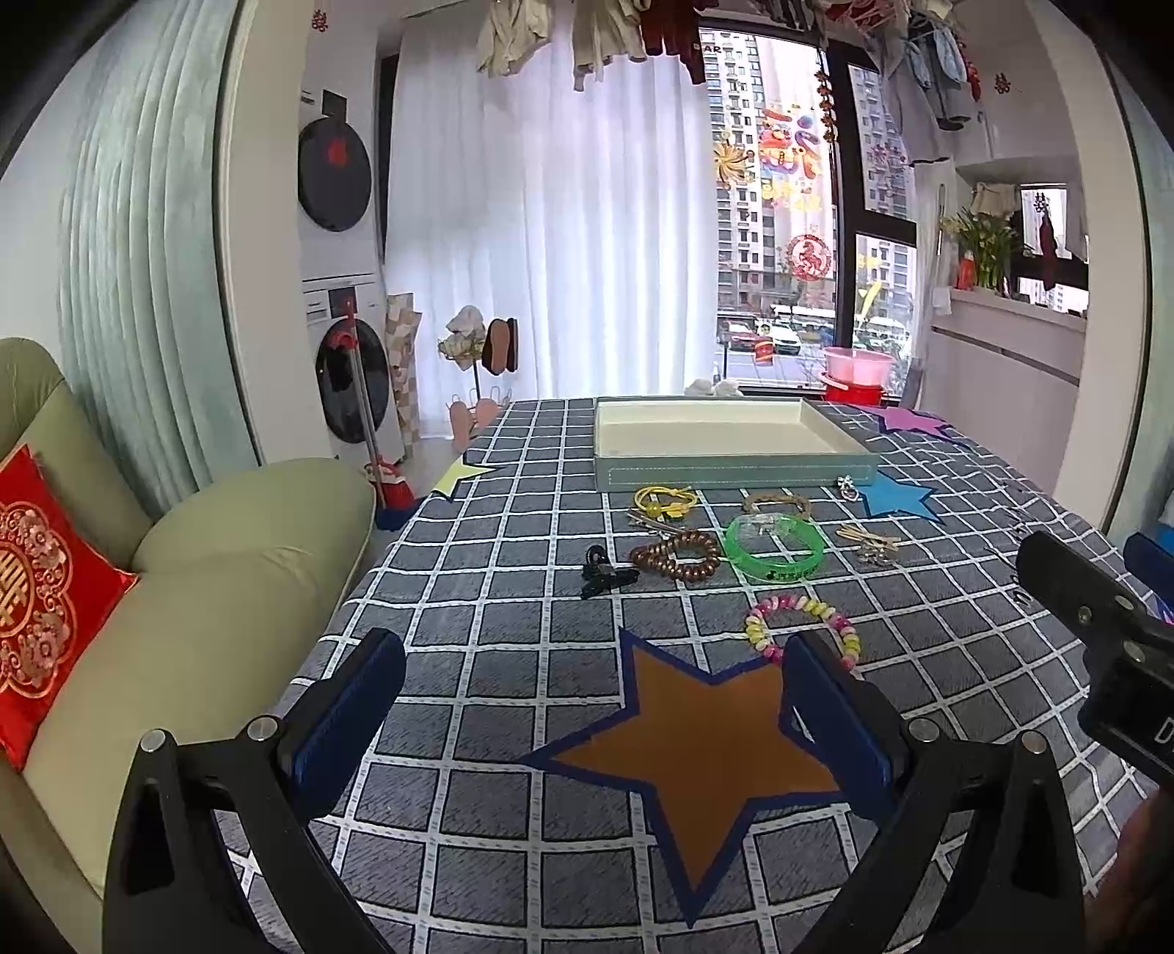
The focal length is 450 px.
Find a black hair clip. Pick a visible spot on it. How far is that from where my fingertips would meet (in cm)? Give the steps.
Where the fingertips would meet: pixel (590, 619), depth ≈ 13.1 cm
Black hair clip: pixel (604, 571), depth ≈ 28.5 cm
Ahead = object depth - fingertip depth = 28.5 - 13.1 = 15.4 cm
Right of the fingertips ≈ 0.8 cm
Down from the fingertips ≈ 0.9 cm
Straight-line distance = √(ahead² + right² + down²) = √(15.4² + 0.8² + 0.9²) = 15.4 cm
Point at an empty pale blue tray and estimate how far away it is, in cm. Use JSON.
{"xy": [734, 470], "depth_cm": 40.2}
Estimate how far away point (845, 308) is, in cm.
193.8
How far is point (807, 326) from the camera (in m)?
2.052
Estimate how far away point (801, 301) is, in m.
1.997
